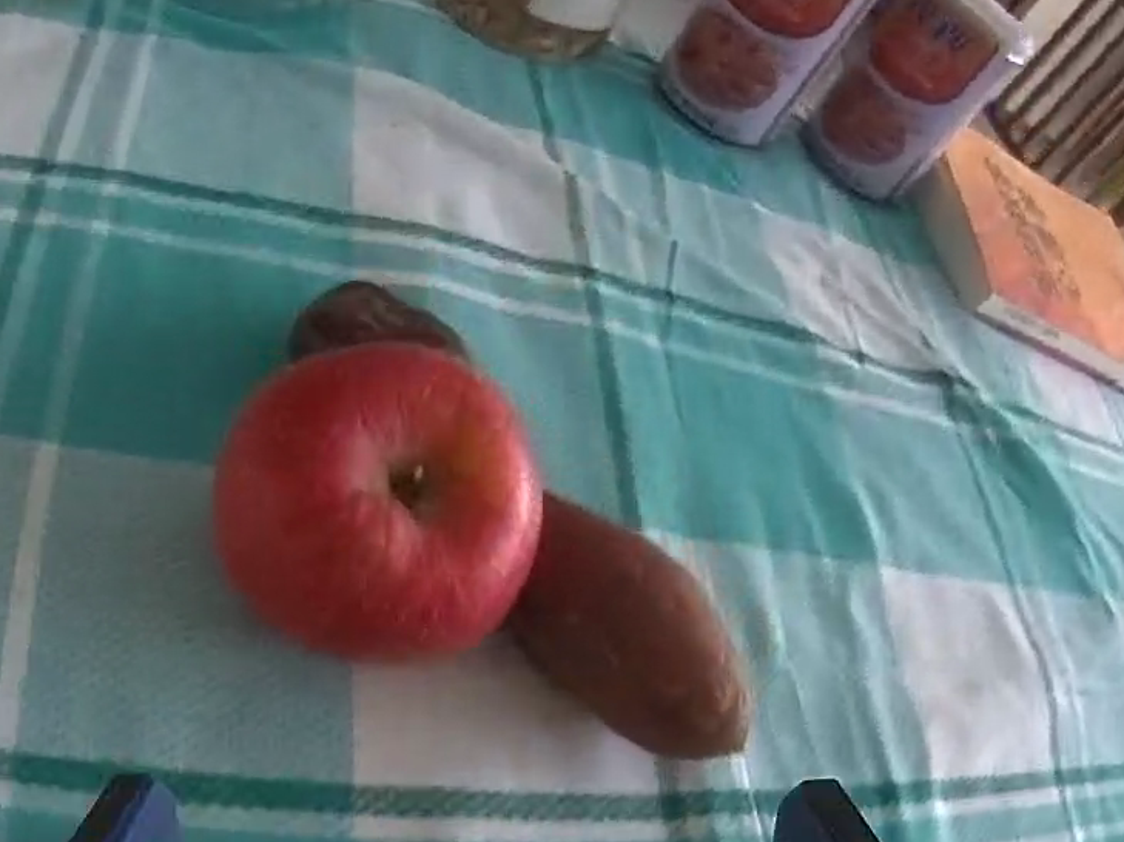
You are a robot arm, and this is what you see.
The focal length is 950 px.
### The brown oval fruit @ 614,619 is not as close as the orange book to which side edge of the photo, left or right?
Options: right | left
right

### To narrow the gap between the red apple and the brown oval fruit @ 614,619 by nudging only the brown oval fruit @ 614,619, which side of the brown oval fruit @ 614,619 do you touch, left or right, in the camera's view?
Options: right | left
right

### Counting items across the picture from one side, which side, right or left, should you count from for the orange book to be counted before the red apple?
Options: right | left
right

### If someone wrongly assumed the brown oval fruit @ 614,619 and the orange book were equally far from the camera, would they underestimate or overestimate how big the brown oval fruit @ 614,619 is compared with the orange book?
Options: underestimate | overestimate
overestimate

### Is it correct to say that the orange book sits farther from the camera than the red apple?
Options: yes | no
yes

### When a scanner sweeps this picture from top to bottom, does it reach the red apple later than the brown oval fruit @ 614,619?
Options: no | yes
no

